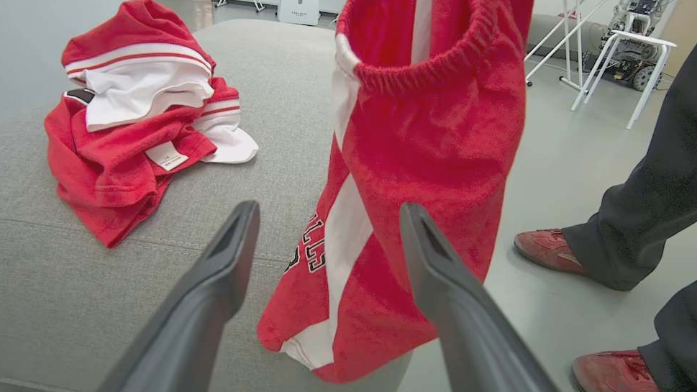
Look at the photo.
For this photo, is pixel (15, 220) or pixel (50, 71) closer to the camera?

pixel (15, 220)

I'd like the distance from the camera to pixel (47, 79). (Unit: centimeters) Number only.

77.1

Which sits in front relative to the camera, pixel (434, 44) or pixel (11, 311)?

pixel (434, 44)

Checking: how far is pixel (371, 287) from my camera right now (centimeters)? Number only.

20.6

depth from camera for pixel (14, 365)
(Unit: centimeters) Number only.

31.8

